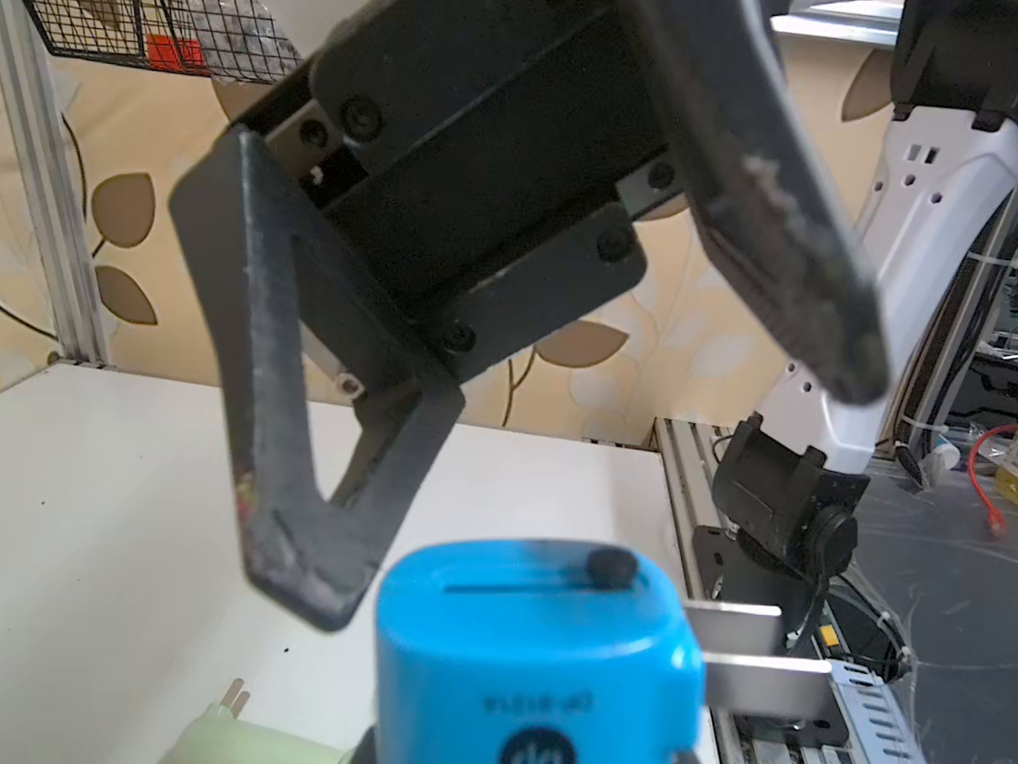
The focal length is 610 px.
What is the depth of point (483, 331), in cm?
14.9
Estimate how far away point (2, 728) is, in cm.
33.9
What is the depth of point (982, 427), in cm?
75.8
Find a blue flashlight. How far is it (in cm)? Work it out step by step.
Position in the image: (536, 644)
Edges: (376, 750), (679, 750)
Apparent size = 679 - 376 = 303 px
Physical size ≈ 3.4 cm
Distance from the camera = focal length × physical size / apparent size = 610 × 3.4 / 303 = 6.8 cm
